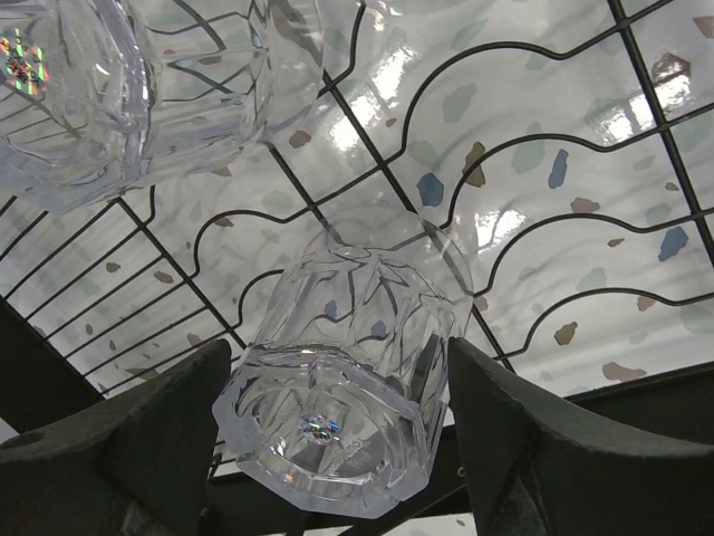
In terms of distance from the camera, by what margin does the spot at (647,356) exceed the spot at (382,374)? (in centimetres) Format: JSON
=> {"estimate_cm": 8.5}
In terms of distance from the camera, by what margin does the spot at (192,408) exceed the spot at (511,403)? (in centimetres) Format: JSON
=> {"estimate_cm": 2.1}
In terms of distance from the camera, by what margin does the spot at (404,404) exceed the spot at (151,485)? (in centimetres) Format: JSON
=> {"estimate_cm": 3.5}
How far away does the spot at (636,385) sit from the point where this was shot? (in centimetres) Format: JSON
=> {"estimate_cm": 18.9}
